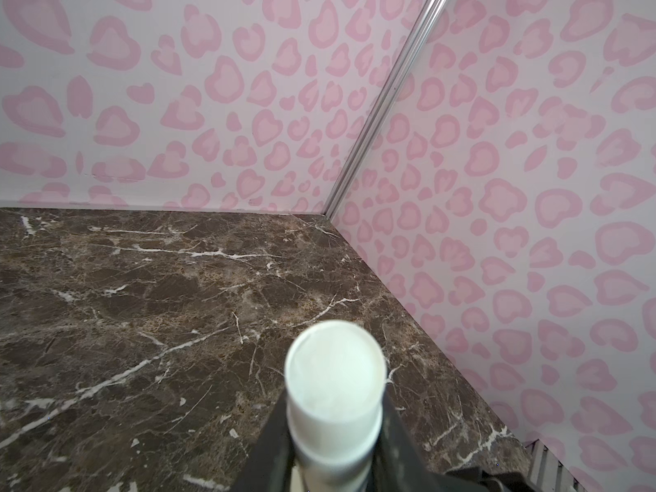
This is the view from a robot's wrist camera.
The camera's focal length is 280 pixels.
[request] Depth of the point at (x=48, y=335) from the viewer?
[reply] 12.1 inches
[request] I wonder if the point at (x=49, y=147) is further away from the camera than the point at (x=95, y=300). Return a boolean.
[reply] true
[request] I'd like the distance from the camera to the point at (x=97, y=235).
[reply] 16.9 inches
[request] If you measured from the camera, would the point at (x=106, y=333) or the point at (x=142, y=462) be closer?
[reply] the point at (x=142, y=462)
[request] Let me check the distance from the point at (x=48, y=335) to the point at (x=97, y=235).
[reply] 6.6 inches
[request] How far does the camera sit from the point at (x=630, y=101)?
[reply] 17.8 inches
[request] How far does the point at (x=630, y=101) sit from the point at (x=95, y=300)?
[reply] 34.0 inches
